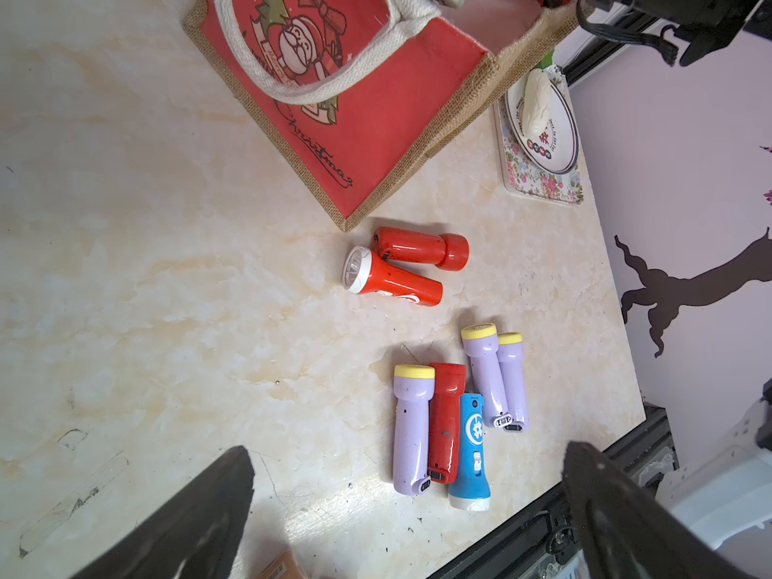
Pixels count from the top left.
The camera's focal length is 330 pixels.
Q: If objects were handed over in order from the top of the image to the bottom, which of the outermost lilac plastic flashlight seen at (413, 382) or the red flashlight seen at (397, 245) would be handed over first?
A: the red flashlight
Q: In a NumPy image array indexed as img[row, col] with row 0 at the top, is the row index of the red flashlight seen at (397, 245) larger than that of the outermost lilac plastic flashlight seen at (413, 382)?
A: no
